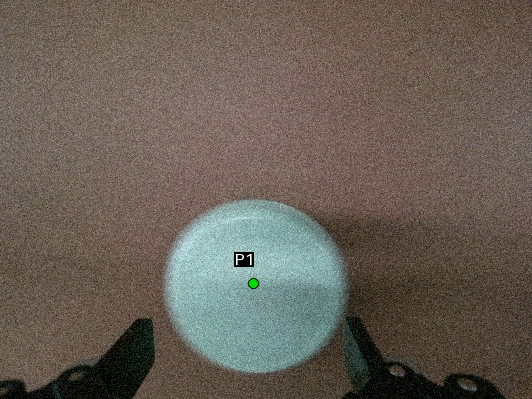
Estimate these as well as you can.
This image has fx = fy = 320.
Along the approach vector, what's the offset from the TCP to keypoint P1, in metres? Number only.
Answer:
0.145
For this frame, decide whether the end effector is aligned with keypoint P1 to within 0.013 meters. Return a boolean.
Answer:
False
